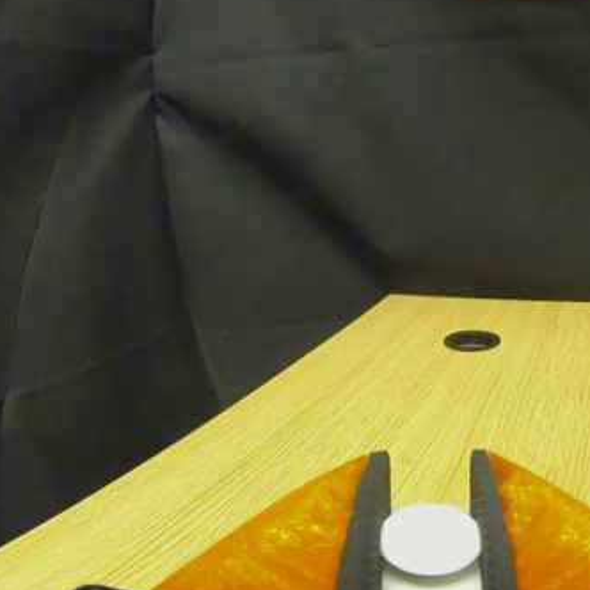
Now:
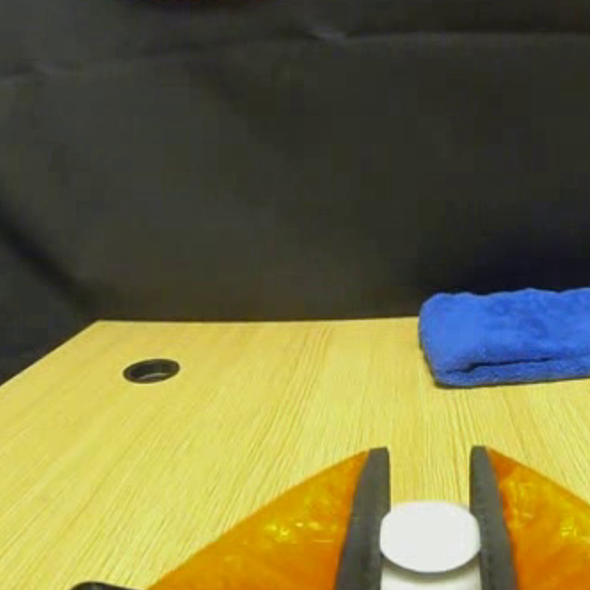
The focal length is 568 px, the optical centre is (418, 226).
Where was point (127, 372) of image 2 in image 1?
[446, 341]
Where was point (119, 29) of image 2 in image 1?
[434, 13]
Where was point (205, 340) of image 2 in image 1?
[513, 314]
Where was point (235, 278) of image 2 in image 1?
[548, 257]
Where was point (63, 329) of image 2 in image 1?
[355, 301]
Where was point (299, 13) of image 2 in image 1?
out of view
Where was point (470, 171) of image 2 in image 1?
out of view
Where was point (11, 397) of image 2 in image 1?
[328, 360]
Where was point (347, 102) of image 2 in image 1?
out of view
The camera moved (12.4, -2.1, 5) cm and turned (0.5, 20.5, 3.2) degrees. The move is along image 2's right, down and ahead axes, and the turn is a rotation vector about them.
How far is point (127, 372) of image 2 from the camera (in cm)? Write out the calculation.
In image 1: (446, 341)
Lens distortion: too large to triangulate
Depth by eye ≈ 49.6 cm
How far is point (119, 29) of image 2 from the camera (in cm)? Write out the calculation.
In image 1: (434, 13)
Lens distortion: too large to triangulate
Depth by eye ≈ 52.2 cm
